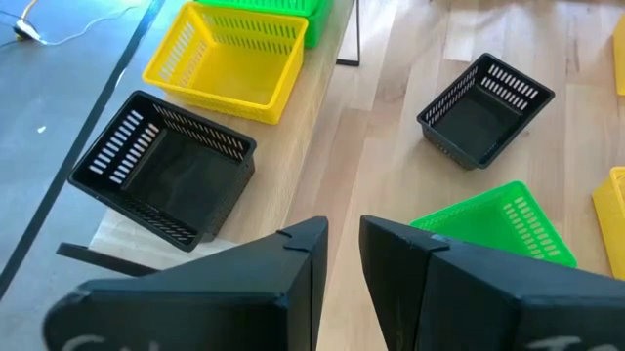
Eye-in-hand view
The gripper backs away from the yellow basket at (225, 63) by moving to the right.
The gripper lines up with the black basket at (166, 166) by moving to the left.
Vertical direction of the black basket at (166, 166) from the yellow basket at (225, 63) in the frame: down
